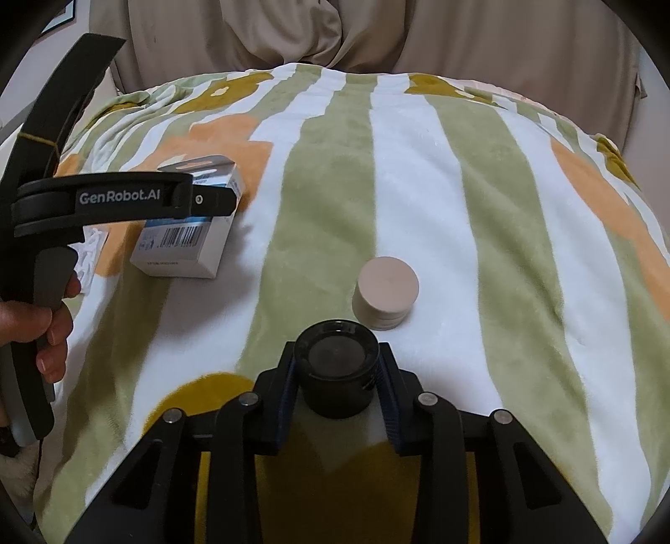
is the black jar further away than 0.05m from cam
True or false?
true
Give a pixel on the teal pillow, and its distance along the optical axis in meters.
not in the image
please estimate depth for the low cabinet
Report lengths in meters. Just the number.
no low cabinet in this image
What depth would a depth sensor at the camera report for point (356, 206) in meters? Just the number.
0.170
Can you see the striped blanket? True or false?
true
